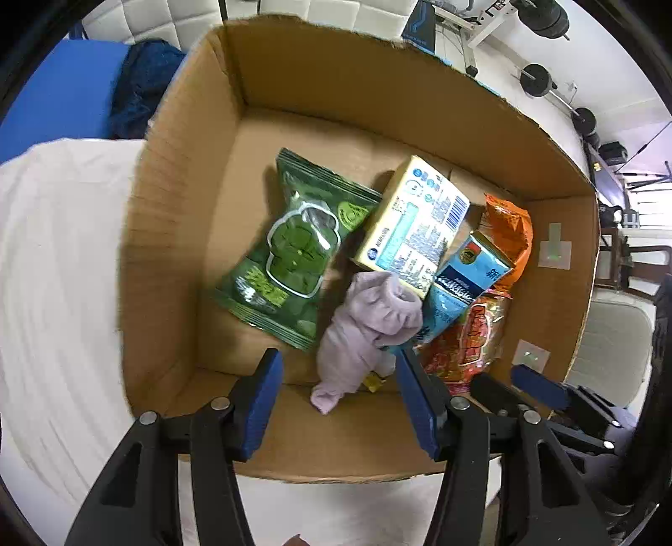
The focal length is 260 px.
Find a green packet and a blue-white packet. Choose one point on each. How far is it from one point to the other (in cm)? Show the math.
Green packet: at (271, 290), depth ≈ 18.4 cm
Blue-white packet: at (474, 268), depth ≈ 17.8 cm
Difference across the image ≈ 15.4 cm
Depth difference = 18.4 − 17.8 = 0.6 cm
Straight-line distance = √(difference across the image² + depth difference²) = √(15.4² + 0.6²) = 15.4 cm
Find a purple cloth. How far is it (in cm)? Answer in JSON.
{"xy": [379, 313], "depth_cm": 16.9}
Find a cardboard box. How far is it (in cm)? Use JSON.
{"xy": [264, 84], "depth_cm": 14.5}
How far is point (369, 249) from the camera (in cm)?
18.2
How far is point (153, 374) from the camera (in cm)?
11.7
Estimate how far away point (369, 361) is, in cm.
18.0
